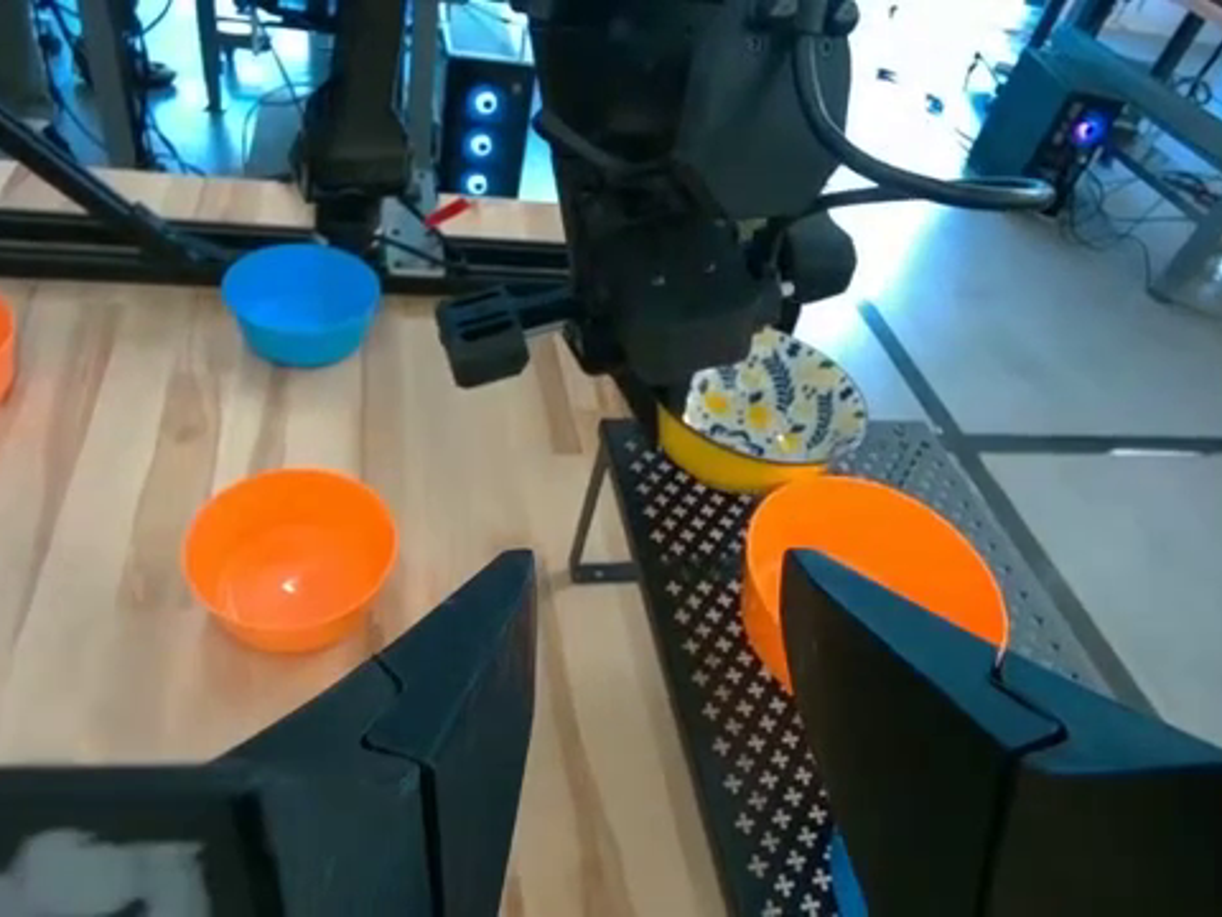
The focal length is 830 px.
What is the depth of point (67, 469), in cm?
54.3
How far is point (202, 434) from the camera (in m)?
0.587
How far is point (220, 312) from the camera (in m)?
0.685
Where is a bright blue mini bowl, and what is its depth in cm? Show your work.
Location: (301, 294)
Opposite edges: (227, 304), (378, 304)
Apparent size = 378 - 227 = 151 px
Real size ≈ 11.5 cm
Distance = focal length · real size / apparent size = 830 · 11.5 / 151 = 63.2 cm
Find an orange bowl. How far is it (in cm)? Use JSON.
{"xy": [288, 538], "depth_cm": 52.8}
